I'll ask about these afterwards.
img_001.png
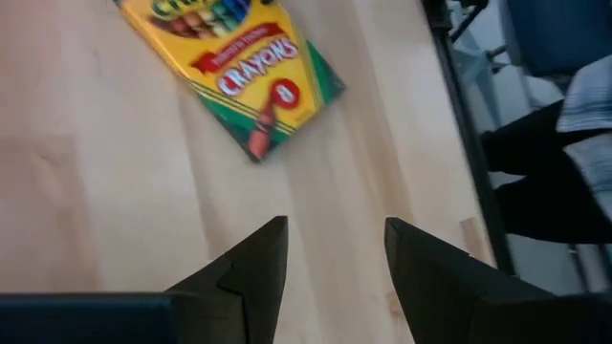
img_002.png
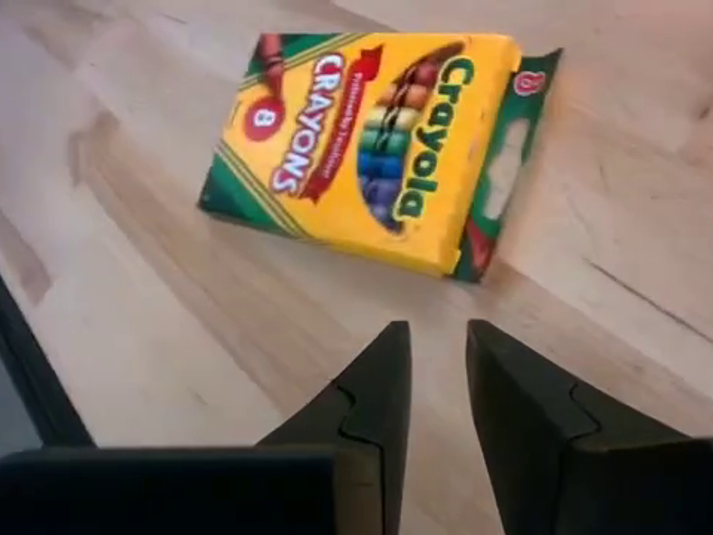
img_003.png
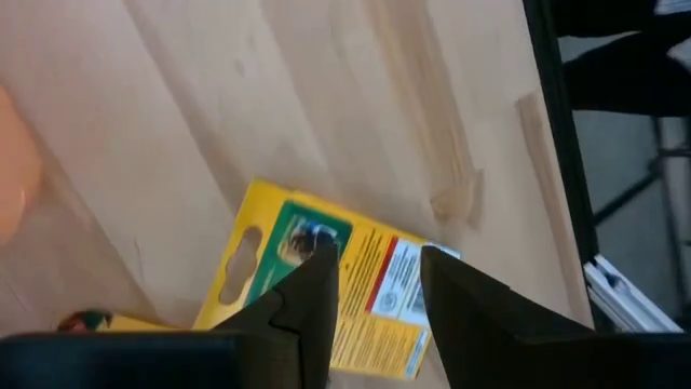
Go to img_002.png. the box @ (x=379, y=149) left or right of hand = Left.
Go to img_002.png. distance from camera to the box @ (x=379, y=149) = 14.7 cm.
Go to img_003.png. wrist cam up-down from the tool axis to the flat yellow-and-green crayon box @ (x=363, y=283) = Down 3.4 cm.
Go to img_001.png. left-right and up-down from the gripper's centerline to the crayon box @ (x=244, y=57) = Left 4.4 cm / up 5.8 cm.
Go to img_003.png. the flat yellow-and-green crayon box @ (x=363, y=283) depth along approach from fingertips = 3.7 cm.
